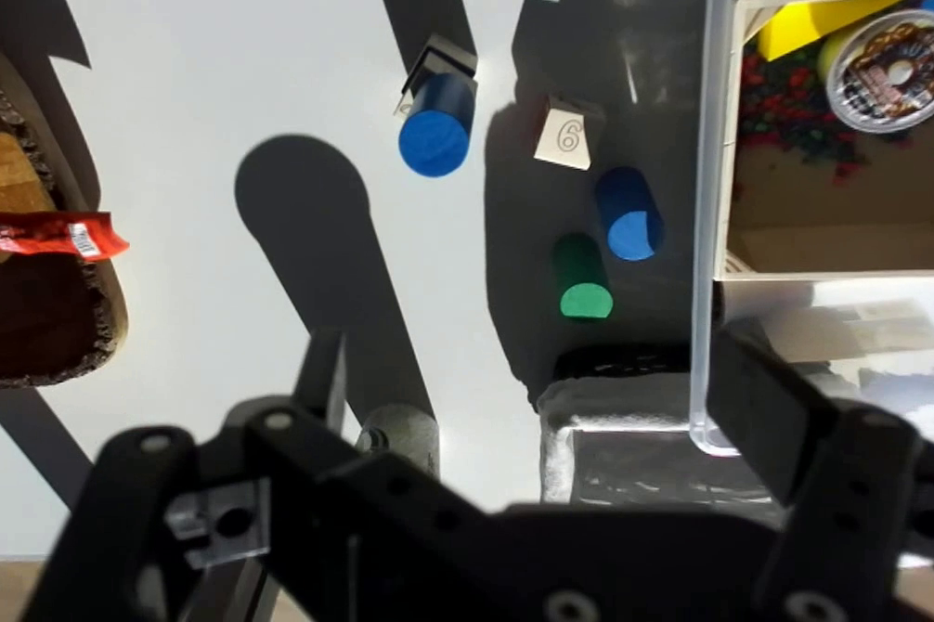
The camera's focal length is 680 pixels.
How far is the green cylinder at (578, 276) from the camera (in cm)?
37.5
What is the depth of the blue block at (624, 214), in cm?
33.4
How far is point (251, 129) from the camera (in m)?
0.42
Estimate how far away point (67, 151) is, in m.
0.44
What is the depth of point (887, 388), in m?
0.41
